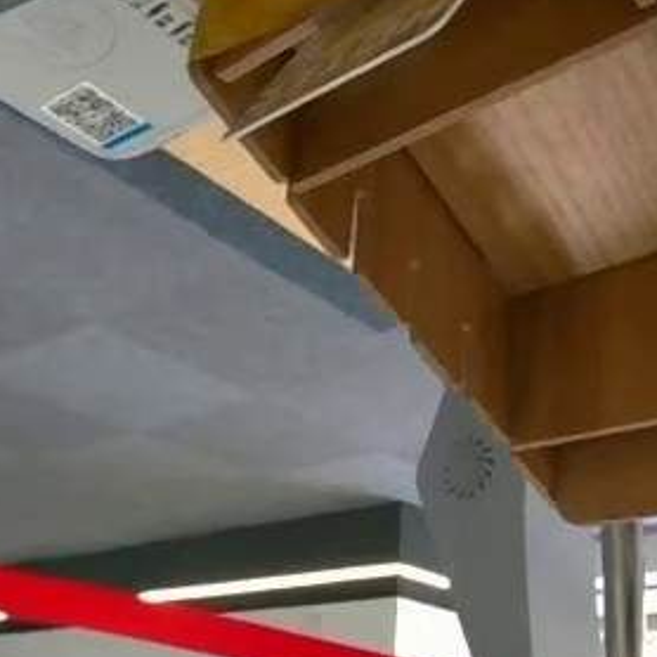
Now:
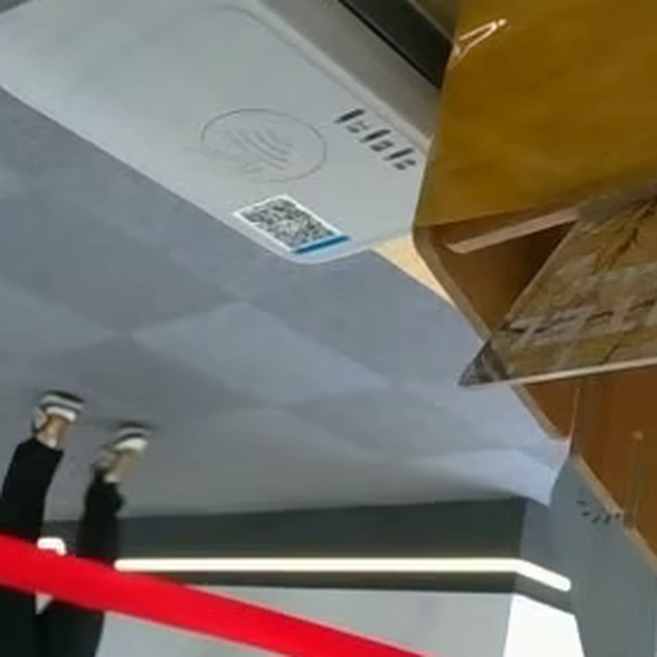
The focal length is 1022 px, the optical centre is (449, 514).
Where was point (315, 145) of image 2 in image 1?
[105, 24]
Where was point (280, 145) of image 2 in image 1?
[73, 28]
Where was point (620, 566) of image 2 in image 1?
[488, 536]
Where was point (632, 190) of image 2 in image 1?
out of view
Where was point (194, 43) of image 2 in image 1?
out of view
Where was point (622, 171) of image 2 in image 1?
out of view
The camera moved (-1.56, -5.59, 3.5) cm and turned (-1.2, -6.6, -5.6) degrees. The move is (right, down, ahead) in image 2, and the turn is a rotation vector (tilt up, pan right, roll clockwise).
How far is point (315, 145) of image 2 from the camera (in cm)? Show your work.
In image 1: (105, 24)
Lens distortion: small
With the camera's turn undone = (105, 24) rotated by (1.2, 6.6, 5.6) degrees = (278, -13)
Shift in y = -13 - 145 = -158 px
Pixels from centre = -13 - 514 = -527 px
Depth = (focal length * move down - pixels from centre * move ahead) / shift = (1022 * (-5.59) - (-527) * 3.5) / (-158) = (-5712.98 - (-1844.5)) / (-158) = -3868.48 / (-158) = 24.5 cm
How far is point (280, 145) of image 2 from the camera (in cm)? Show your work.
In image 1: (73, 28)
Lens distortion: small
With the camera's turn undone = (73, 28) rotated by (1.2, 6.6, 5.6) degrees = (247, -10)
Shift in y = -10 - 145 = -155 px
Pixels from centre = -10 - 514 = -524 px
Depth = (focal length * move down - pixels from centre * move ahead) / shift = (1022 * (-5.59) - (-524) * 3.5) / (-155) = (-5712.98 - (-1834)) / (-155) = -3878.98 / (-155) = 25.0 cm
